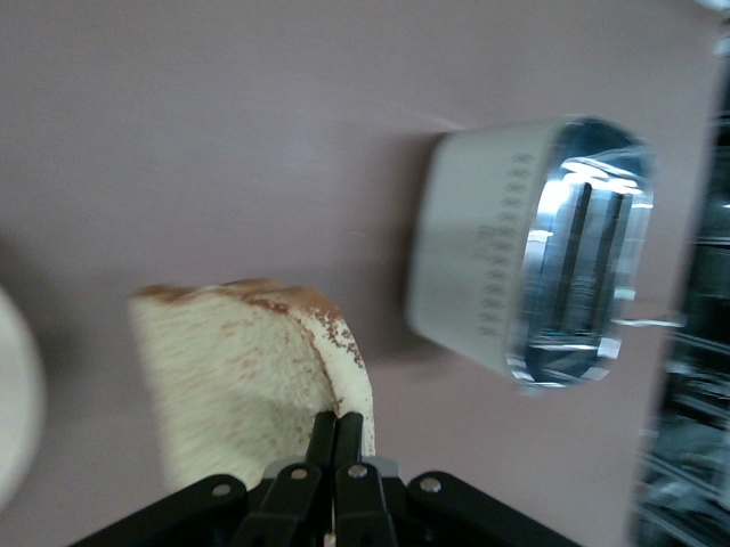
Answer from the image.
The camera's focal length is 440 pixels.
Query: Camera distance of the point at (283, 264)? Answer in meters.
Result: 0.444 meters
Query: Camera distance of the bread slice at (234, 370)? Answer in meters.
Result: 0.175 meters
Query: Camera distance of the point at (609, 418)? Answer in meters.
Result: 0.817 meters
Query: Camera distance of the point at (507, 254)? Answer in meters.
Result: 0.393 meters
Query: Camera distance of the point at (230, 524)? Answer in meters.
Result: 0.105 meters
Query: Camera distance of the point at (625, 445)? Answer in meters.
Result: 0.865 meters
